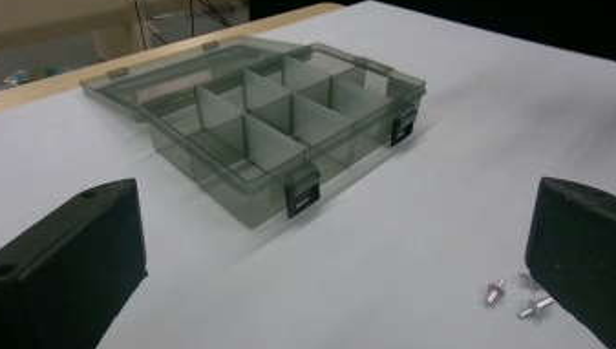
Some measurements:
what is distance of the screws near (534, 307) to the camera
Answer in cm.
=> 21.6 centimetres.
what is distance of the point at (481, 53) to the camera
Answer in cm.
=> 50.8 centimetres.
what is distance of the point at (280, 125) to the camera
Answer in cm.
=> 32.5 centimetres.
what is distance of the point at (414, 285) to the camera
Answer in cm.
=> 22.5 centimetres.
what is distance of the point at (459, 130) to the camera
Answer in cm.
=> 35.8 centimetres.
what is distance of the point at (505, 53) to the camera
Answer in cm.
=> 51.5 centimetres.
